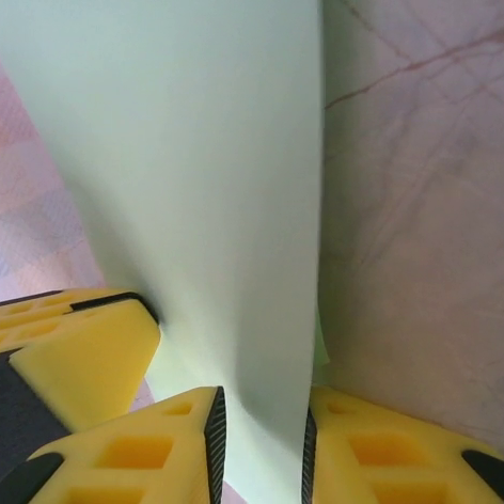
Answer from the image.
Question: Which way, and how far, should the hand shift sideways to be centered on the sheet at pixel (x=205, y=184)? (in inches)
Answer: 0.4in left.

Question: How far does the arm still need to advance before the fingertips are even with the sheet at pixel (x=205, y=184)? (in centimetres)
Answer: 1.1cm.

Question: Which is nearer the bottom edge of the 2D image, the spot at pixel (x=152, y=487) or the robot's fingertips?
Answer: The spot at pixel (x=152, y=487).

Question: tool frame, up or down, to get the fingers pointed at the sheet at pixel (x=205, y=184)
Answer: Up.

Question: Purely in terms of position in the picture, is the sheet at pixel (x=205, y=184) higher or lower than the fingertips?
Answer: Higher.

